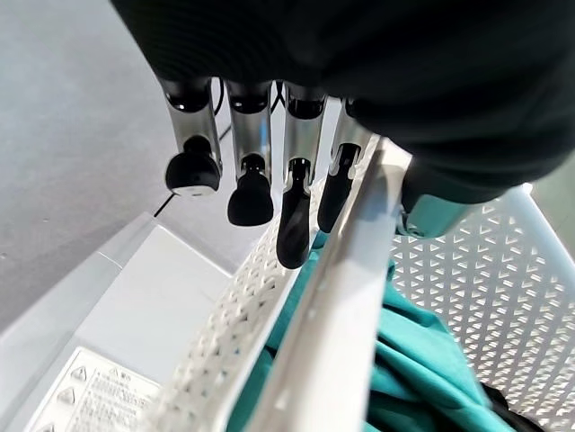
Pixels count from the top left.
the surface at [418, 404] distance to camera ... 13 centimeters
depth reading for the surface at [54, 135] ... 48 centimeters
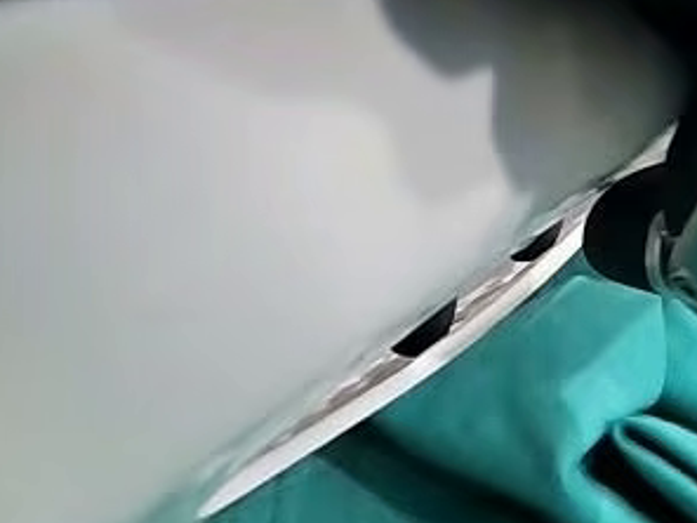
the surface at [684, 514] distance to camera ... 11 centimeters
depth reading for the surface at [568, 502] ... 11 centimeters
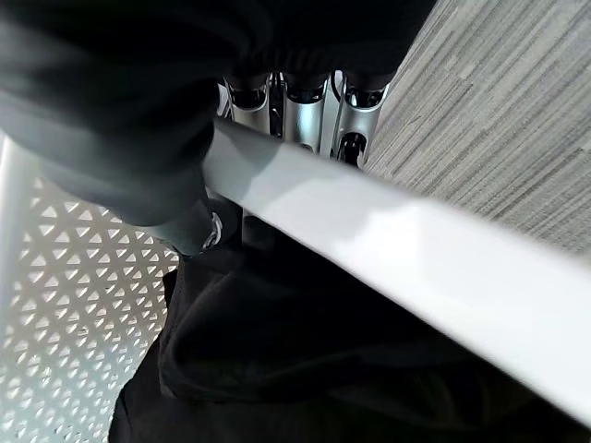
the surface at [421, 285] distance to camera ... 7 centimeters
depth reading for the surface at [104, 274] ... 19 centimeters
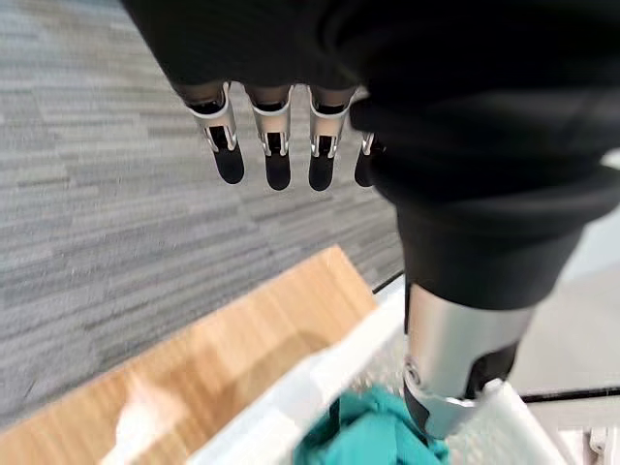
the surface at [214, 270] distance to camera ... 73 centimeters
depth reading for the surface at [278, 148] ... 16 centimeters
